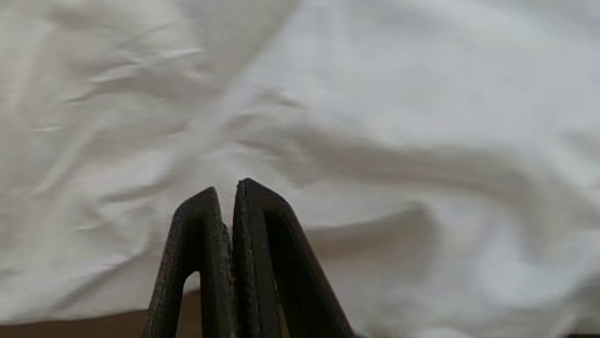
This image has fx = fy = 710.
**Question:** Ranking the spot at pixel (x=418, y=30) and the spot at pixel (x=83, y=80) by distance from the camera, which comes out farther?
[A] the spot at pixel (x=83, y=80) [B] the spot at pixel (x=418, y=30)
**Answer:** [A] the spot at pixel (x=83, y=80)

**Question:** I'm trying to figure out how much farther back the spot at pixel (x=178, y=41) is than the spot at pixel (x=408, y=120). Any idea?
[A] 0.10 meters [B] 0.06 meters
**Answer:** [A] 0.10 meters

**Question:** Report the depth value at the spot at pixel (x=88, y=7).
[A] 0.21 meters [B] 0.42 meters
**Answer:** [B] 0.42 meters

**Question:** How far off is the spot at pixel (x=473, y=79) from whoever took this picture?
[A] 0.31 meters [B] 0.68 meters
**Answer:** [A] 0.31 meters

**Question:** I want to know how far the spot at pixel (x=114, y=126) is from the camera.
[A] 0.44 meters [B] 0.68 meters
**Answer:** [A] 0.44 meters

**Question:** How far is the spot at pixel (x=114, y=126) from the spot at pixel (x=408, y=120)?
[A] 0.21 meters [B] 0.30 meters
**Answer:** [A] 0.21 meters

